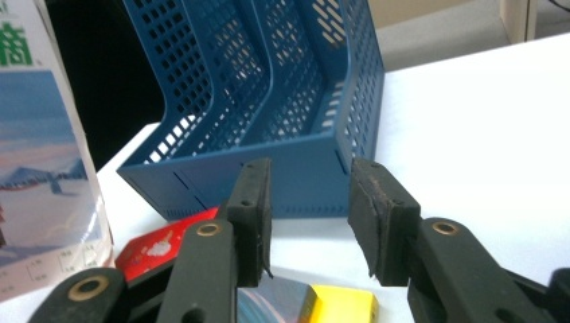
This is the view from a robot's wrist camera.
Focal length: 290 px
Which is the far one, the spot at pixel (106, 291) or the spot at pixel (59, 77)?
the spot at pixel (59, 77)

What's the depth of the spot at pixel (27, 37) in this frame? Answer in centimeters. Roughly is fine.
approximately 23 centimeters

Checking: how far is the spot at pixel (27, 37) from the spot at pixel (176, 197)? Answer in centimeters. Roughly is fine.
approximately 19 centimeters

The spot at pixel (190, 81) or the spot at pixel (65, 283): which one is farther away from the camera?
the spot at pixel (190, 81)

Distance to the spot at pixel (385, 34) exceeds distance to the spot at pixel (176, 197) by how much? Answer in centimeters. Roughly is fine.
approximately 185 centimeters

What's the length of the vector from the spot at pixel (190, 81) to the spot at pixel (106, 291)? Answer in centimeters. Roughly is fine.
approximately 41 centimeters

